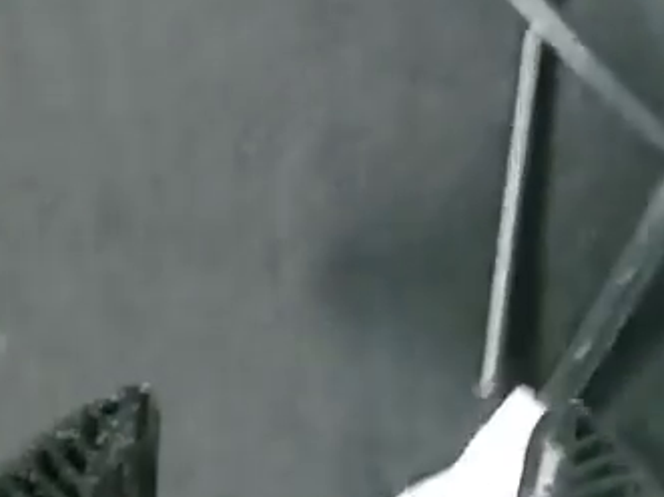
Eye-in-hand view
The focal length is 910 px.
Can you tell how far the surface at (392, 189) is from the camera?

143 millimeters

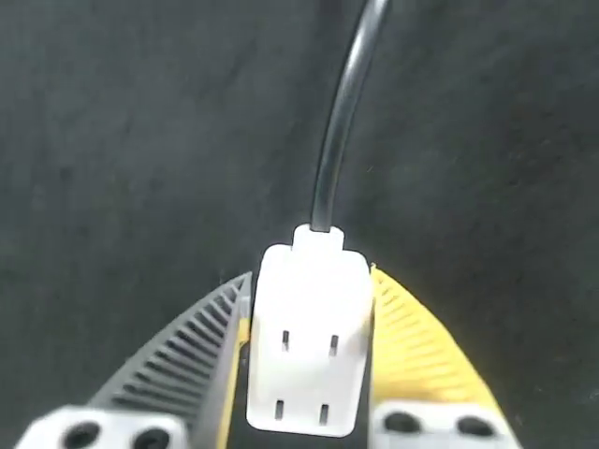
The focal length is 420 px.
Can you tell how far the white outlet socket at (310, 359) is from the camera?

116 millimeters

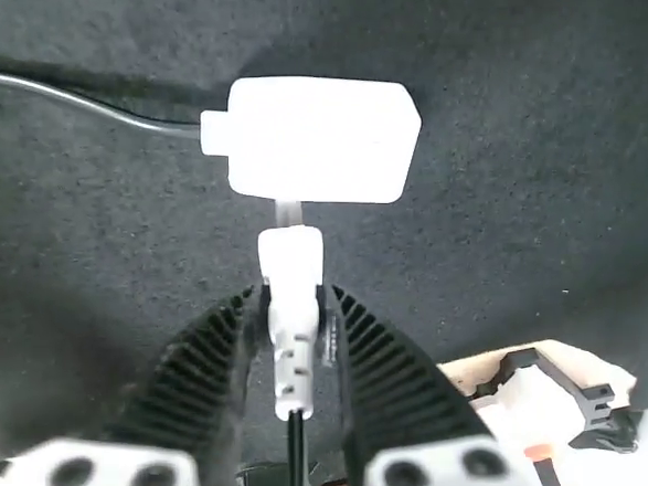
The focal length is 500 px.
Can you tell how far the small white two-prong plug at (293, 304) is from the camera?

122 millimeters

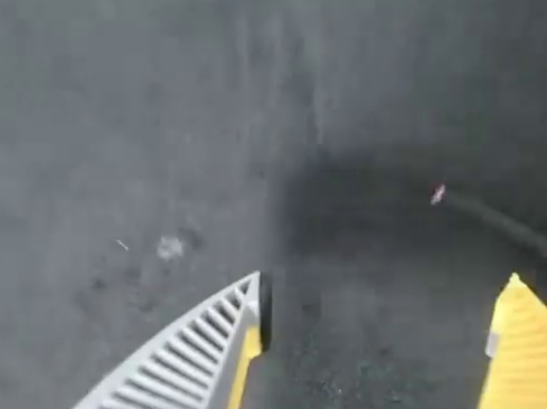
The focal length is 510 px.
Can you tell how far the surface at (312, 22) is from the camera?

126 millimeters

